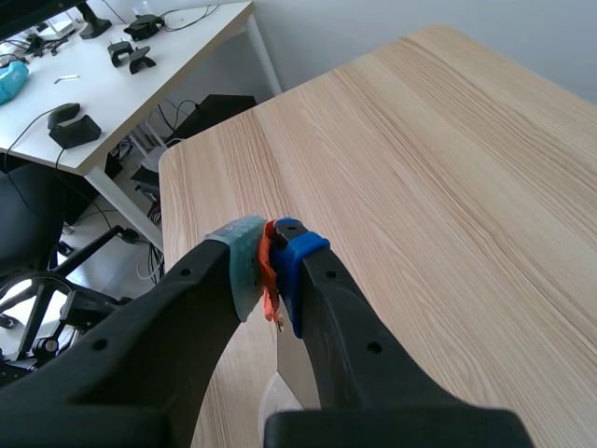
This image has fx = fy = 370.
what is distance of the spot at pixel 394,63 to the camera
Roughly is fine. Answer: Approx. 25 in.
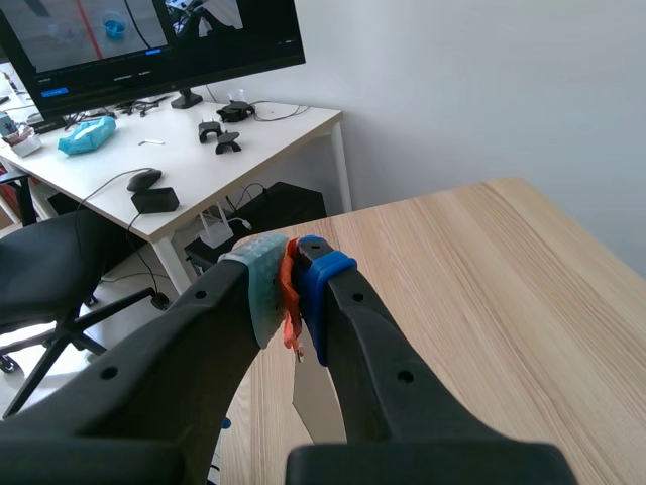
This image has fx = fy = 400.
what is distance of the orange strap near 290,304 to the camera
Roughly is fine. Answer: Approx. 5 in.
